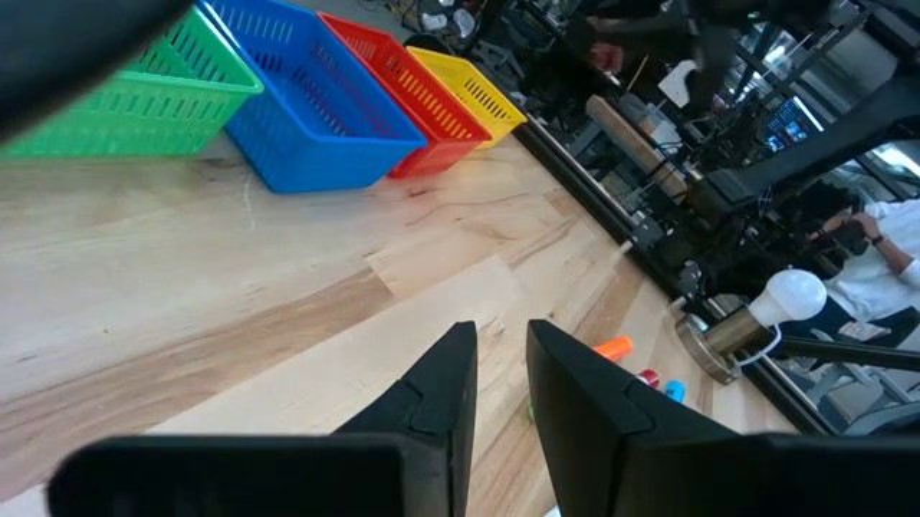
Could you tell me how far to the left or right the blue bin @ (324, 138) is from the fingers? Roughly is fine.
3 in to the left

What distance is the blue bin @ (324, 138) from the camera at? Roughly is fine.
10 in

